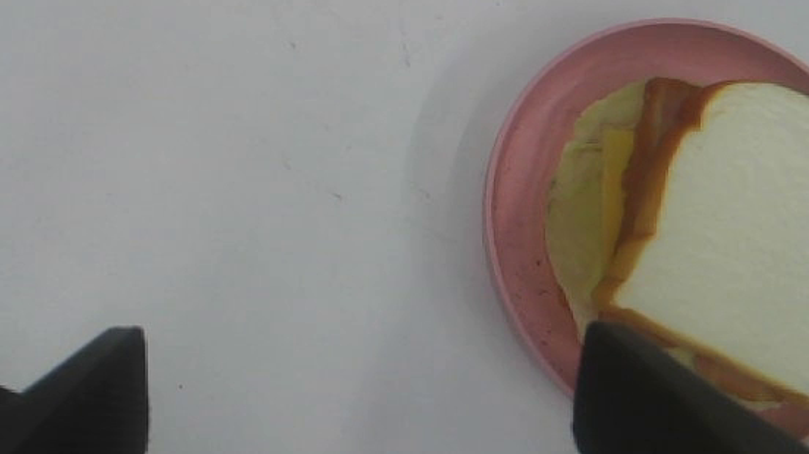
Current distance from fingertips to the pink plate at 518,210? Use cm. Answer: ~25.6 cm
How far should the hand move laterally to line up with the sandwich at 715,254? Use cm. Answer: right: 15.9 cm
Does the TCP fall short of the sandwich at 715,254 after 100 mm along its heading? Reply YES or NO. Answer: YES
